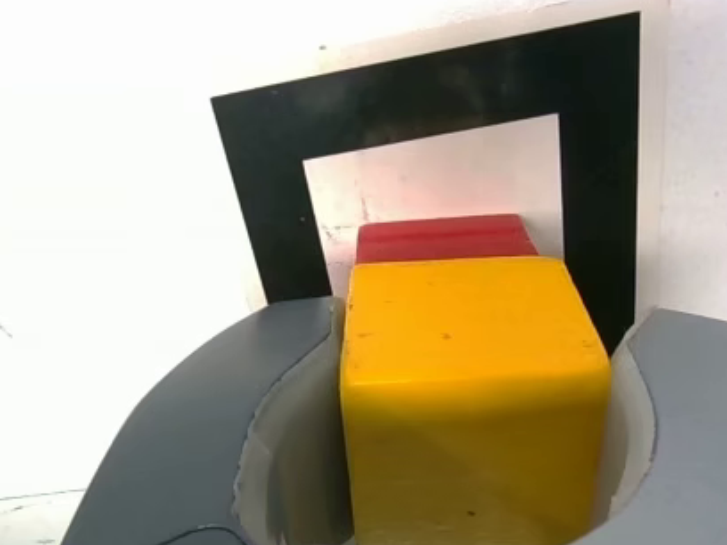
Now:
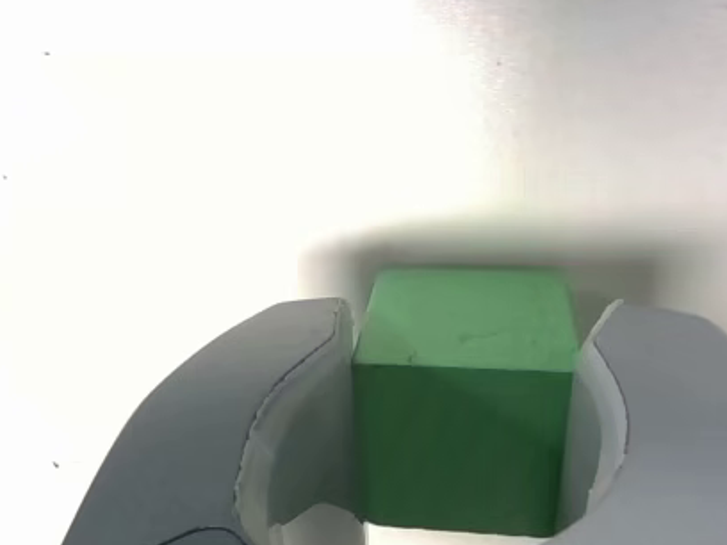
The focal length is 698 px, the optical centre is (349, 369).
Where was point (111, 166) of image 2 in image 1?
out of view
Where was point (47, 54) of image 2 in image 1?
out of view
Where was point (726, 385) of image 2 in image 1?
moved
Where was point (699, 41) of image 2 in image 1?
out of view
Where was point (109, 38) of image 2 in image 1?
out of view
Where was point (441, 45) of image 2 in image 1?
out of view
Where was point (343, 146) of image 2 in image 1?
out of view
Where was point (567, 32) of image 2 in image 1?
out of view
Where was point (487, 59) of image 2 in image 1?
out of view
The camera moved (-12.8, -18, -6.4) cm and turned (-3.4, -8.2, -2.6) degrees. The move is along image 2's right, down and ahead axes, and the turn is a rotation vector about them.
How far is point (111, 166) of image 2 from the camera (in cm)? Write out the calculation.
Match in image 1: out of view, so can't triangulate
Estimated depth ≈ 15.8 cm
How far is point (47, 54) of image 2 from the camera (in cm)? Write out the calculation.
Match in image 1: out of view, so can't triangulate
Estimated depth ≈ 14.6 cm
